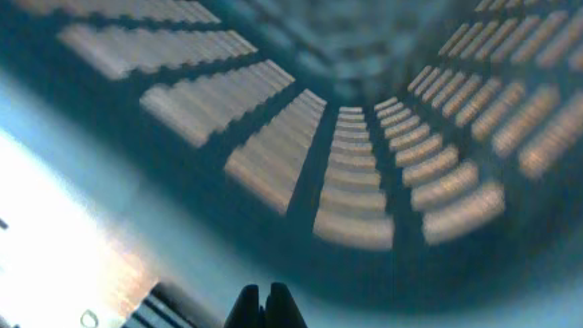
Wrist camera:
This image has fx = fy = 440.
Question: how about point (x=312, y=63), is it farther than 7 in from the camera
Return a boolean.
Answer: True

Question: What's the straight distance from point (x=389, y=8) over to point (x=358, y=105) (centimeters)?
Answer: 7.4 cm.

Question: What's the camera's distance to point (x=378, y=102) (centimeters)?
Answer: 34.1 cm.

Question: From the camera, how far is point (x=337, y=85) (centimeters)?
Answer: 34.1 cm.

